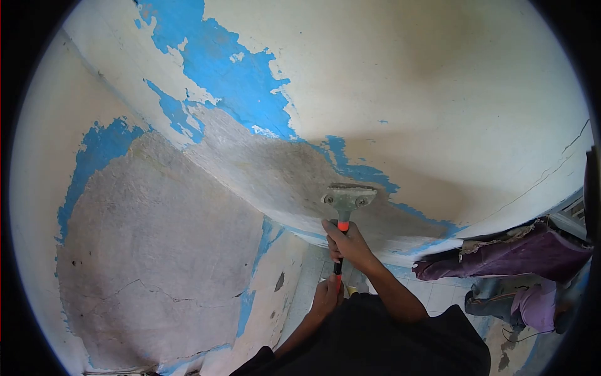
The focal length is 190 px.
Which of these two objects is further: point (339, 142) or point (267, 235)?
point (267, 235)

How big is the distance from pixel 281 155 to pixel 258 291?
1.06 meters

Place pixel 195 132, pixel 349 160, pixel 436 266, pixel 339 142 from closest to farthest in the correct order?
pixel 339 142
pixel 349 160
pixel 195 132
pixel 436 266

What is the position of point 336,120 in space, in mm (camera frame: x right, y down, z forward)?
(34, -82, 197)

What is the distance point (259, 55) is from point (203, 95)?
12.0 centimetres

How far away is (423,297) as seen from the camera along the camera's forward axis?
1517 mm

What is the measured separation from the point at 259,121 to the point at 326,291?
1.253 ft

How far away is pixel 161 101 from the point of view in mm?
238

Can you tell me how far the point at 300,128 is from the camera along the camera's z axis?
0.23 meters

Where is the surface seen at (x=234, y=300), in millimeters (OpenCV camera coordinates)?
(-360, 533, 829)

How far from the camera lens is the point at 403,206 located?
14.02 inches

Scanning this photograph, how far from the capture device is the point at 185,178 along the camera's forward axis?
498 mm

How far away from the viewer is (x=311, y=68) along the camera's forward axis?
0.463ft

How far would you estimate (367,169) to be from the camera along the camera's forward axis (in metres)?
0.28

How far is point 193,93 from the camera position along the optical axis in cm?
20.6

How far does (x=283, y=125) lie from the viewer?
9.31 inches

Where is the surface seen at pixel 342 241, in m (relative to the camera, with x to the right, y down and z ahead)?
(0.069, 0.087, 0.347)

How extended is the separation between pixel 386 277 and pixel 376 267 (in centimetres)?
3.9

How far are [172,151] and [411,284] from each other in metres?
2.05

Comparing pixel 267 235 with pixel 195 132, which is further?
pixel 267 235

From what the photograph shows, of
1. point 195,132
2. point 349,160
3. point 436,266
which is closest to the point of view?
point 349,160

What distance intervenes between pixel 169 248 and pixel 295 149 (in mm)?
503
